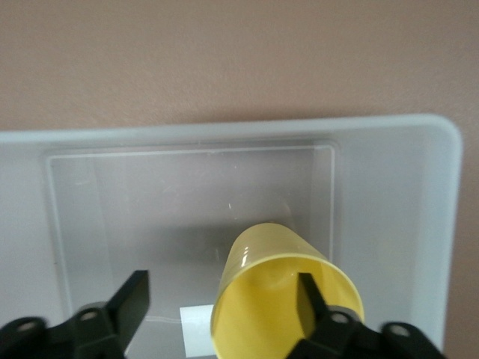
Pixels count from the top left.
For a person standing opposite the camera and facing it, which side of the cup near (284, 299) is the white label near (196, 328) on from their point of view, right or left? right
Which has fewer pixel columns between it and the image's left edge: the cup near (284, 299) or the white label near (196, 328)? the white label
